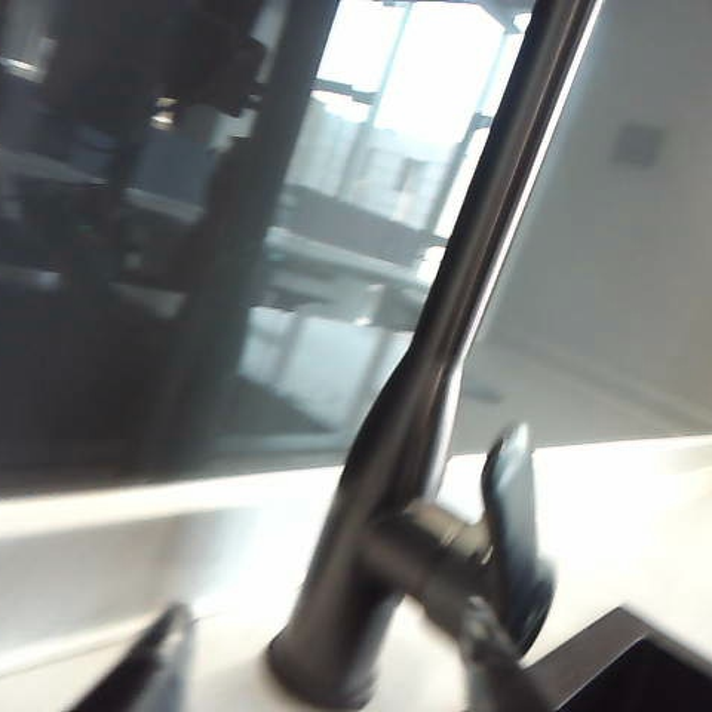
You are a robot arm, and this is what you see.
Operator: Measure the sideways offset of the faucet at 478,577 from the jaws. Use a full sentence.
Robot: Lining my fingers up with the faucet at 478,577 takes a sideways move of 3.7 centimeters to the right.
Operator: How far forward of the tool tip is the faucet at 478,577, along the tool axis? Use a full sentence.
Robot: Counting only the direction the gripper points, the faucet at 478,577 is ahead of the jaw tips by 9.8 centimeters.
